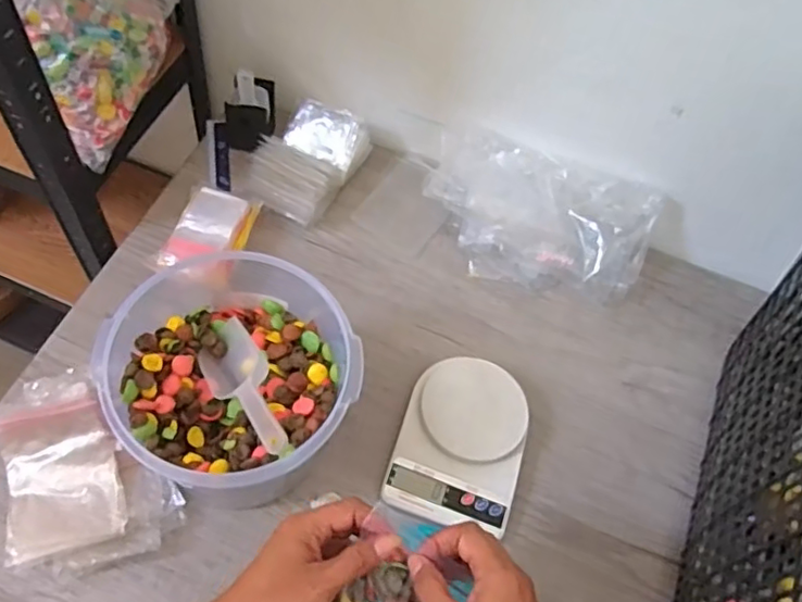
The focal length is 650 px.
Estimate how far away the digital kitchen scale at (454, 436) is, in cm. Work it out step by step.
Edge pixels: (482, 358), (440, 525)
Real span ≈ 17.9 cm
Apparent span = √((482 − 440)² + (525 − 358)²) = 172 px
Depth = focal length × real span / apparent span = 650 × 17.9 / 172 = 67.6 cm
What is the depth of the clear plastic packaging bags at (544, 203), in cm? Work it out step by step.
Edge pixels: (426, 185), (644, 259)
Real span ≈ 28.4 cm
Apparent span = √((644 − 426)² + (259 − 185)²) = 230 px
Depth = focal length × real span / apparent span = 650 × 28.4 / 230 = 80.3 cm
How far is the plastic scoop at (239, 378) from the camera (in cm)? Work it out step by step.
Edge pixels: (204, 351), (280, 455)
Real span ≈ 11.5 cm
Apparent span = √((280 − 204)² + (455 − 351)²) = 129 px
Depth = focal length × real span / apparent span = 650 × 11.5 / 129 = 57.9 cm
